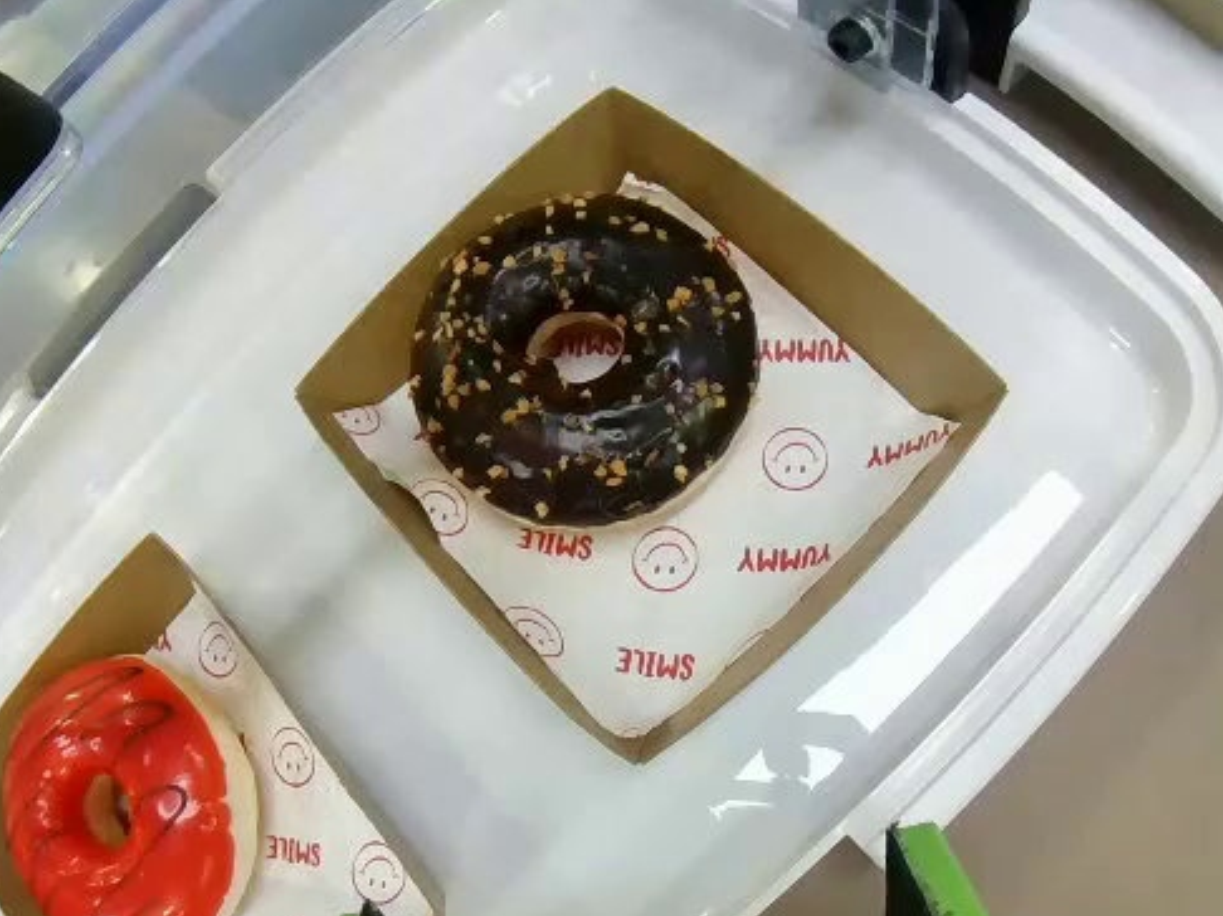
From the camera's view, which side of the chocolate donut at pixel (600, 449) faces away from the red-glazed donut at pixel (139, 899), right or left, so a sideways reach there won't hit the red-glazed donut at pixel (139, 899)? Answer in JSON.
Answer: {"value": "right"}
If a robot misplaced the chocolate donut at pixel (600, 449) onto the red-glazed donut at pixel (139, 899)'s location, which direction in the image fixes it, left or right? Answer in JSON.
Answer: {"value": "right"}
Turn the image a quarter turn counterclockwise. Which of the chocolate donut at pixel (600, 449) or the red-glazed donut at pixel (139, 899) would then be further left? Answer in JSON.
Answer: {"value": "the chocolate donut"}
